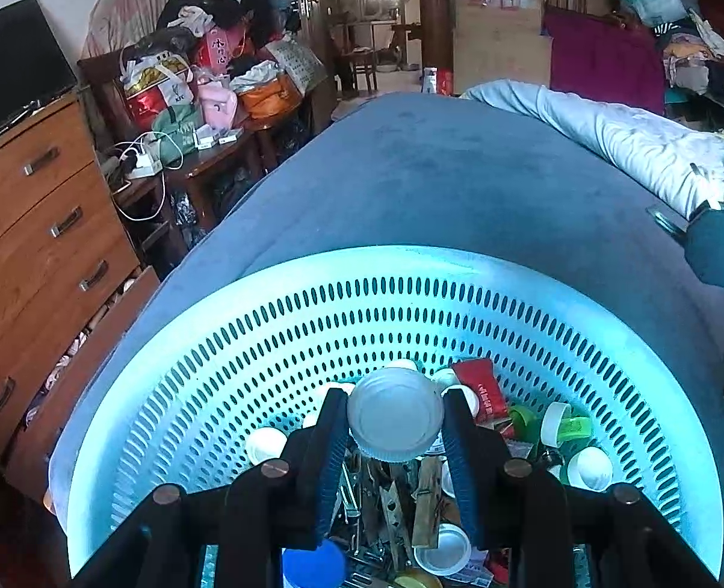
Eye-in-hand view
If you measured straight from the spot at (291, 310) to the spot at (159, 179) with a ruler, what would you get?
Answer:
1188 mm
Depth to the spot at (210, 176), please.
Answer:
1293 mm
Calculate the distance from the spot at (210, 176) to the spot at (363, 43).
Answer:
3231 mm
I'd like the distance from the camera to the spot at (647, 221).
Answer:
523 mm
